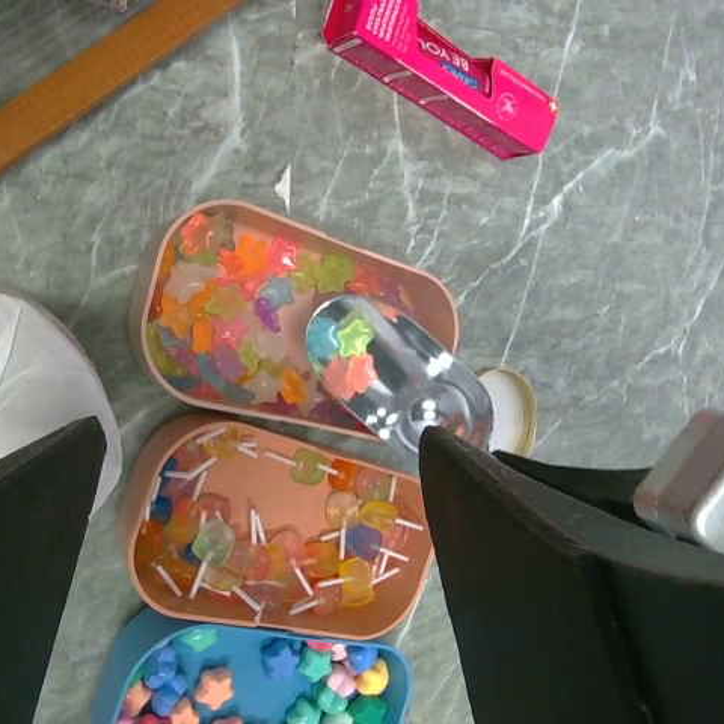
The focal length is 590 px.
[INFO] remaining fingertip advance to the pink tray seen at column 258, row 481: 0.087 meters
[INFO] remaining stroke from the gripper tips to the metal scoop: 0.104 meters
[INFO] fingertips → the blue tray seen at column 258, row 702: 0.287 meters
